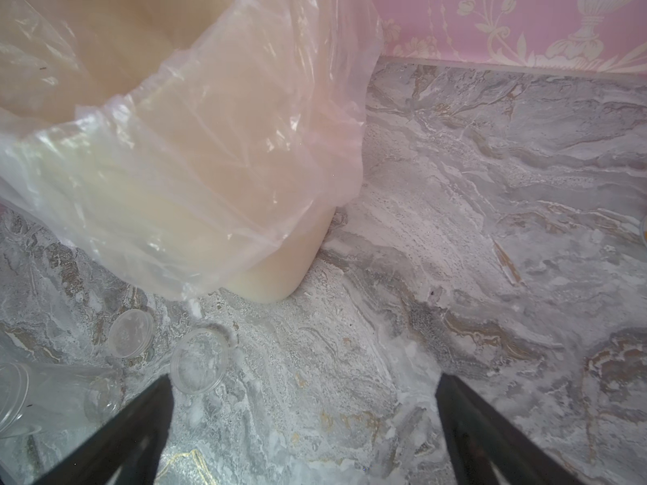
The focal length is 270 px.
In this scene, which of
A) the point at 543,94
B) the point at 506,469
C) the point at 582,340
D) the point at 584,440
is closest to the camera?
the point at 506,469

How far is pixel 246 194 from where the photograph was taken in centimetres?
11.9

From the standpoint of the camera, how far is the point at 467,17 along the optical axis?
1.407ft

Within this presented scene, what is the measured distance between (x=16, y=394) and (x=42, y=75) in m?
0.23

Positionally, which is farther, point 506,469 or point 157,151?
point 157,151

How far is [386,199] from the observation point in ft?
1.21

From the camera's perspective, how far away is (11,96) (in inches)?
5.54

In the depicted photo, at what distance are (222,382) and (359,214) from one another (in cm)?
25.1

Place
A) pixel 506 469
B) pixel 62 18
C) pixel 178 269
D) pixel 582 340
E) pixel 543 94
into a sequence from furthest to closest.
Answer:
pixel 543 94 > pixel 582 340 > pixel 62 18 > pixel 178 269 > pixel 506 469

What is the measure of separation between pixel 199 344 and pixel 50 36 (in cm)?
29.0

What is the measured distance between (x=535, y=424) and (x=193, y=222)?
32.2 centimetres

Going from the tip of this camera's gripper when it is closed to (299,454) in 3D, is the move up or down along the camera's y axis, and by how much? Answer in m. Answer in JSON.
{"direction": "down", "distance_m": 0.141}

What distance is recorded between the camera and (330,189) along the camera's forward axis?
0.16 m

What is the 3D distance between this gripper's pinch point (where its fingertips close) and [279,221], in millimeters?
74

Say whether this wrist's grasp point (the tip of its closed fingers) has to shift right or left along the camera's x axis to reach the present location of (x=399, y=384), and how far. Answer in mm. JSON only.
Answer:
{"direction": "right", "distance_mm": 81}

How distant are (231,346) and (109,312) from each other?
18.7 cm

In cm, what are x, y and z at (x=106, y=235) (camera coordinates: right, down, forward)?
(-8.5, -0.3, 10.0)

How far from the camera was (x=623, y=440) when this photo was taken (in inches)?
9.72

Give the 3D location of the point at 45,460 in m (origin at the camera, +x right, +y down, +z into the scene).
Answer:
(-0.311, 0.227, 0.284)

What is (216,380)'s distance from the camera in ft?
0.98

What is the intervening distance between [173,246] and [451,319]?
0.28 metres

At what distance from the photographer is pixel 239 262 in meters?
0.14

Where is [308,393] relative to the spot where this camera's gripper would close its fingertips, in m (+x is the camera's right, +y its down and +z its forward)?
(-0.010, 0.096, 0.188)

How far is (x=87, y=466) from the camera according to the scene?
0.192 feet

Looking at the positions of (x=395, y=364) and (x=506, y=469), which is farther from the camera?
(x=395, y=364)

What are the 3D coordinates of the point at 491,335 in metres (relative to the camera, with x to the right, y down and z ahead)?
(0.167, 0.087, 0.289)

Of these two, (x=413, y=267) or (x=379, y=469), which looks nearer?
(x=379, y=469)
